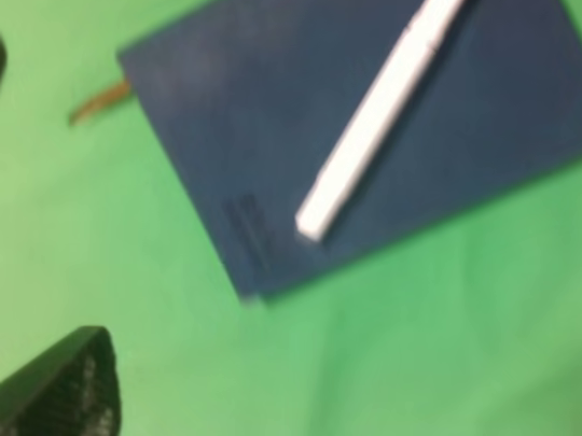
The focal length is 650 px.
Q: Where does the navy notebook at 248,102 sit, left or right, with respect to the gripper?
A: Left.
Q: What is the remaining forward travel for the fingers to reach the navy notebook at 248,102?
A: 23.5 cm.
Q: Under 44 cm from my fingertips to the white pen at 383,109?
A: Yes.
